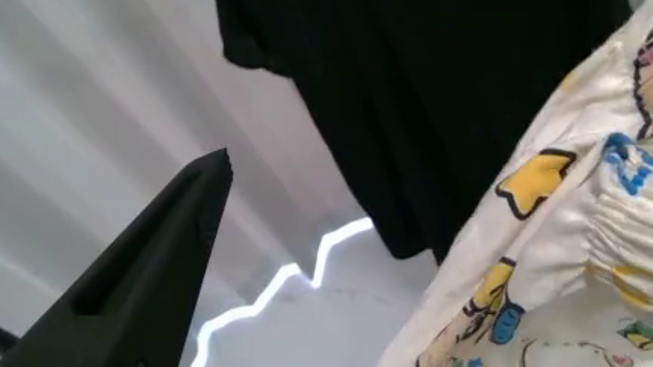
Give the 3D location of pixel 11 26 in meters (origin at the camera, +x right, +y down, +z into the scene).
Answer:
(-0.461, -0.232, 0.761)

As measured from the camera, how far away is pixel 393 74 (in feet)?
1.810

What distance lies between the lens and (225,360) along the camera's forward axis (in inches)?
49.63

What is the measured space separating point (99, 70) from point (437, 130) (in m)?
0.592

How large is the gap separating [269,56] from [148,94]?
404mm

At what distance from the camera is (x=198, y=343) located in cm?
132.3

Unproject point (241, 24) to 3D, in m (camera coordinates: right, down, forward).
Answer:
(-0.099, -0.187, 0.584)

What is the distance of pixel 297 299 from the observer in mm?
1294

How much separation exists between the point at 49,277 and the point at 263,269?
0.474 meters

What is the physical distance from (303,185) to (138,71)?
480mm

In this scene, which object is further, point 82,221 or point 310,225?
point 310,225

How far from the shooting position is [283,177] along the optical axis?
118.6 cm

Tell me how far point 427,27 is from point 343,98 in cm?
15.4

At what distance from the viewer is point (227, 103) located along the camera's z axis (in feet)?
3.325

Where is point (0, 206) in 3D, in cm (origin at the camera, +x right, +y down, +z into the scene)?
(-55.9, 3.9, 90.0)

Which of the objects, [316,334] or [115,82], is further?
[316,334]

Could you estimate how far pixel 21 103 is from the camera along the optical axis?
82.6 centimetres

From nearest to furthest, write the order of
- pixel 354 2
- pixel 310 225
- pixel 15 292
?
pixel 354 2
pixel 15 292
pixel 310 225

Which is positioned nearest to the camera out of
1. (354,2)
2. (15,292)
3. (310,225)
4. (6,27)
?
(354,2)

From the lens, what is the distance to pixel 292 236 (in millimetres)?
1269

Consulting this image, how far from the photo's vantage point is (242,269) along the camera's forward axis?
1262mm

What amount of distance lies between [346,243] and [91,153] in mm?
669
